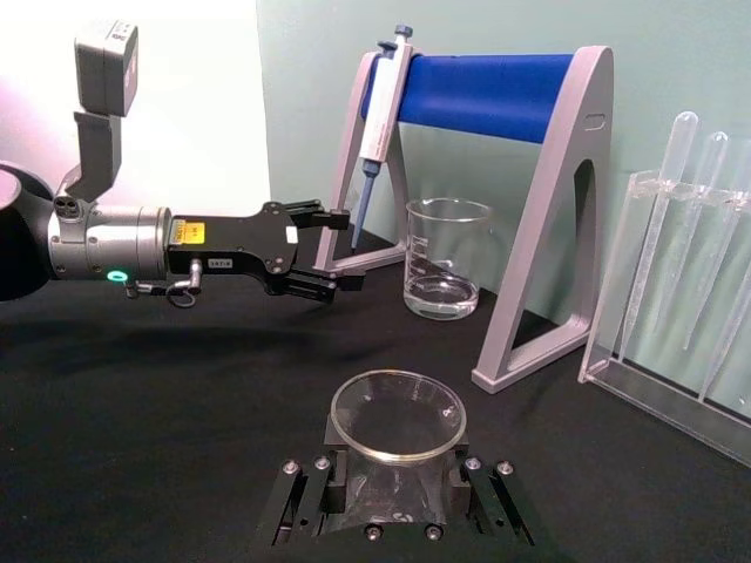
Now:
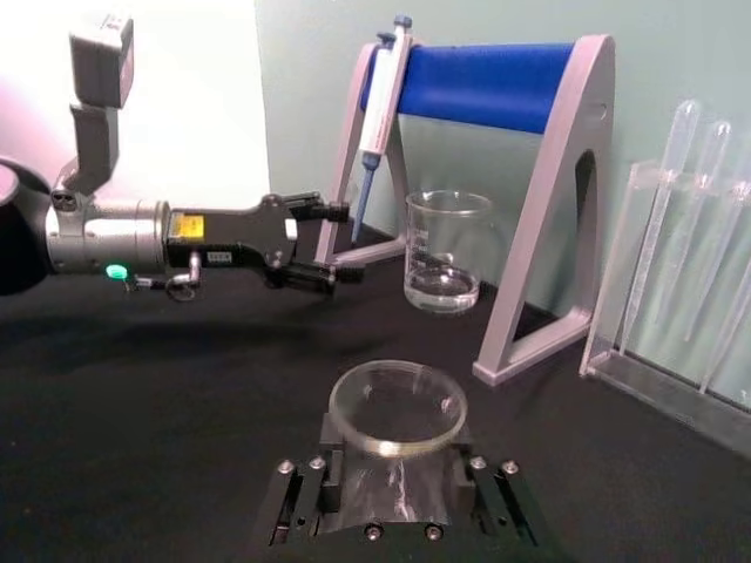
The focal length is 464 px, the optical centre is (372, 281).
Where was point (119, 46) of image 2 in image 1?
[123, 54]
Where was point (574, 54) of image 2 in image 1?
[572, 65]
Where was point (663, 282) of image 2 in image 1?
[661, 290]
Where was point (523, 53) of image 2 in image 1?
[523, 63]
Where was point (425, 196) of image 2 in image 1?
[425, 203]
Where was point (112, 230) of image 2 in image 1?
[113, 236]
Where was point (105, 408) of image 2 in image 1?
[104, 414]
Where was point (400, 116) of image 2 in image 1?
[400, 124]
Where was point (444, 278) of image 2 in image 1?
[443, 285]
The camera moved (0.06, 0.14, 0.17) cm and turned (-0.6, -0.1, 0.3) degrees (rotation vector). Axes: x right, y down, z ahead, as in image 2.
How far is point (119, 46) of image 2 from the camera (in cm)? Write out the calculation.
In image 1: (123, 54)
Lens distortion: small
Corrected for the turn = (123, 54) rotated by (0.6, 0.1, -0.3) degrees = (122, 49)
Shift in x = 122 - 119 = 3 px, too small to triangulate
Estimated depth ≈ 23.8 cm
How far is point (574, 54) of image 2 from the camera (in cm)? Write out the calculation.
In image 1: (572, 65)
Lens distortion: small
Corrected for the turn = (572, 65) rotated by (0.6, 0.1, -0.3) degrees = (573, 58)
Shift in y = 58 - 54 = 4 px, too small to triangulate
Estimated depth ≈ 33.2 cm
